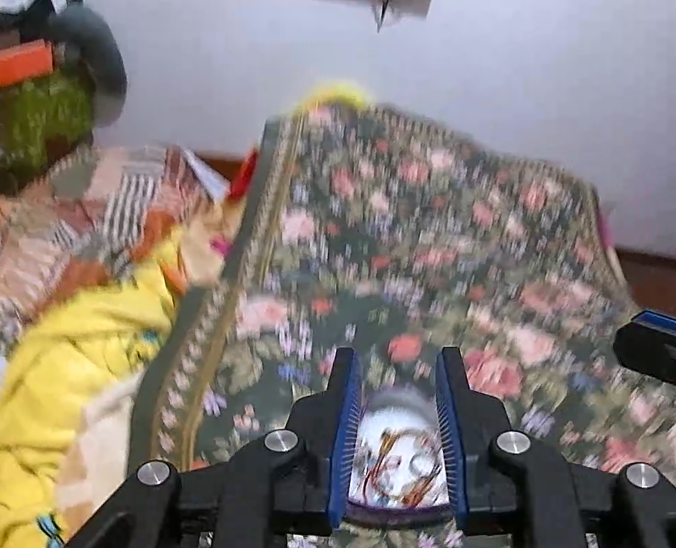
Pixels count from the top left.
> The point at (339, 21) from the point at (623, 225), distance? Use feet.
Approx. 5.2 feet
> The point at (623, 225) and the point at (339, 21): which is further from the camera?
The point at (623, 225)
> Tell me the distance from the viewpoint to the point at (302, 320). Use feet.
Approx. 1.2 feet
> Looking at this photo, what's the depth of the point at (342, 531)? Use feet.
Approx. 0.8 feet
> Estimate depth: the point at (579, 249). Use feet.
Approx. 2.5 feet
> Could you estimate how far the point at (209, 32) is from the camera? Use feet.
Approx. 4.2 feet
